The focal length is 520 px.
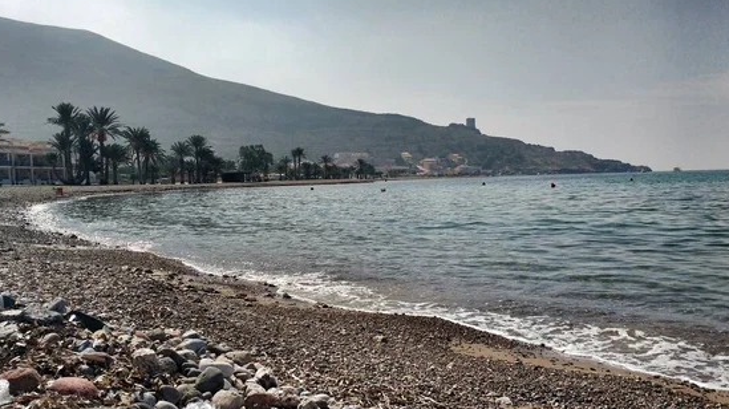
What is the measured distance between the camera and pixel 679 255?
55.4ft

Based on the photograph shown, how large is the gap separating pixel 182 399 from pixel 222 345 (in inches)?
94.3

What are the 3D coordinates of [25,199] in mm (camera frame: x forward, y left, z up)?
(50053, 32730, 436)

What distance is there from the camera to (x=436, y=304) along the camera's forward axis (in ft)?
36.4

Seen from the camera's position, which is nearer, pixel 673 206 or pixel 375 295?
pixel 375 295

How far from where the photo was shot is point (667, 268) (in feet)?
47.7

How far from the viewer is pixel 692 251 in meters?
17.7

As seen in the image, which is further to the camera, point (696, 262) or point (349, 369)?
point (696, 262)

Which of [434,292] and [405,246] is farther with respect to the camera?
[405,246]

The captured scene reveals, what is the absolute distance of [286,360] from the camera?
644cm

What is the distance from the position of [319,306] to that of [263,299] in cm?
132

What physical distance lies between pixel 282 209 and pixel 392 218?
14.6 m

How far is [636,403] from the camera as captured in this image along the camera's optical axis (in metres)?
5.87

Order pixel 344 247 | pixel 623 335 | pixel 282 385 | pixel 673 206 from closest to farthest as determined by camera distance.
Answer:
pixel 282 385
pixel 623 335
pixel 344 247
pixel 673 206

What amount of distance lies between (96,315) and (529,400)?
5804 mm

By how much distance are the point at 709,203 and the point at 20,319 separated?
48.6 meters

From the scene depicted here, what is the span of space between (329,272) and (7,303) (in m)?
9.45

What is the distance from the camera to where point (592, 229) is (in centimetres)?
2489

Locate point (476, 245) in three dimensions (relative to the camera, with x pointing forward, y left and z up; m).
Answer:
(20.04, -4.33, -1.58)

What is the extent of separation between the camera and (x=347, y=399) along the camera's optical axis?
4.86m

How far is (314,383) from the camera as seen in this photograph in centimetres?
542

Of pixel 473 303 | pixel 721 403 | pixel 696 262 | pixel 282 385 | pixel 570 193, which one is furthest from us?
pixel 570 193

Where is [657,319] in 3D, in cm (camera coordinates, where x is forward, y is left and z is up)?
(971, -553, -217)
